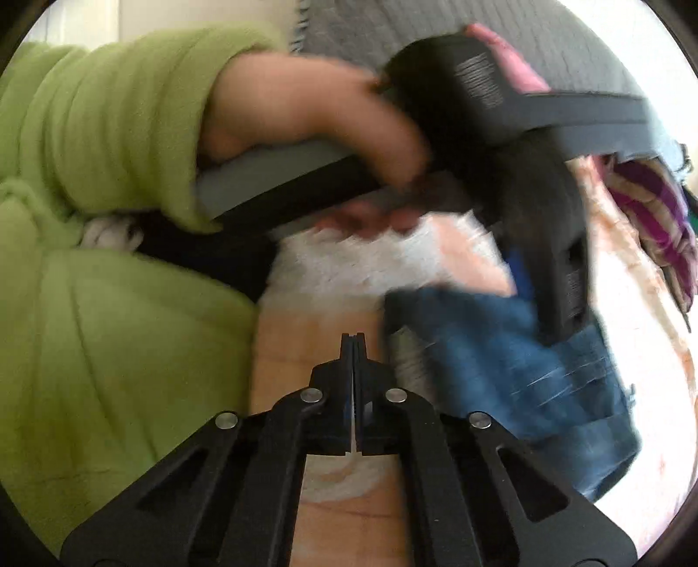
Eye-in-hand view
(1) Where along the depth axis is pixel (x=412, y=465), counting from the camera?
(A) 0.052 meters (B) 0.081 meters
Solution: (A) 0.052 meters
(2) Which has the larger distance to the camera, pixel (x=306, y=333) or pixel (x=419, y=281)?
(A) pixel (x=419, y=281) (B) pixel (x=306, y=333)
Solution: (A) pixel (x=419, y=281)
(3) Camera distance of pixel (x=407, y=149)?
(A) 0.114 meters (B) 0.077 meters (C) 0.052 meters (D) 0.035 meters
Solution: (B) 0.077 meters
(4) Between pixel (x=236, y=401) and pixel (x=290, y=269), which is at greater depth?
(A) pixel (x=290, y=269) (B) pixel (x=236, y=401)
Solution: (A) pixel (x=290, y=269)
